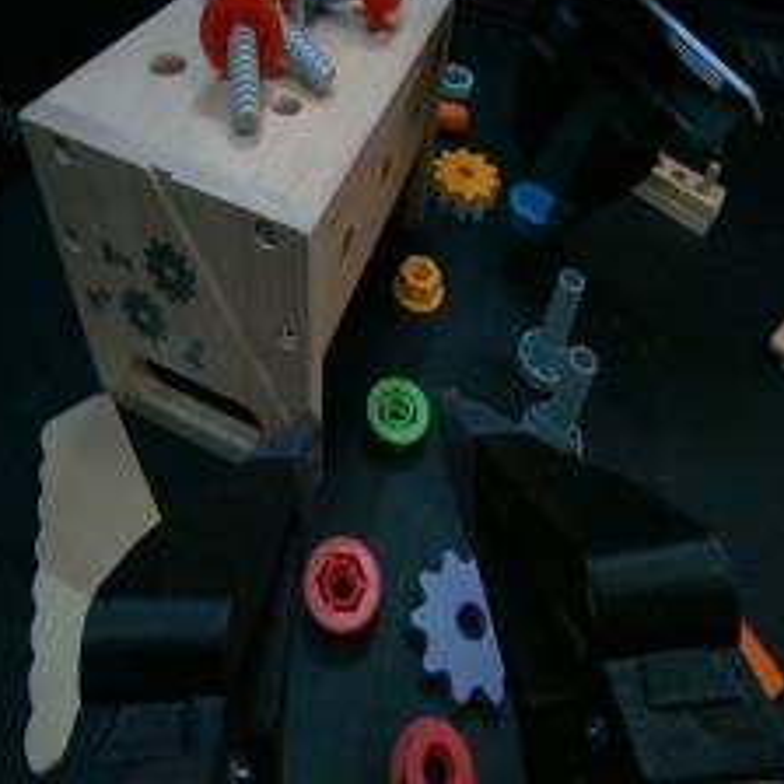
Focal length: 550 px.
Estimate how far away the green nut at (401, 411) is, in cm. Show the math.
Real size ≈ 3.2 cm
Edge pixels: (365, 411), (428, 411)
Size in pixels = 428 - 365 = 63 px
Depth = focal length · real size / size in pixels = 550 · 3.2 / 63 = 27.9 cm
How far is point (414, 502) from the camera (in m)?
0.257
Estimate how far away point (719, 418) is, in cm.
30.2
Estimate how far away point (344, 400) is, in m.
0.286
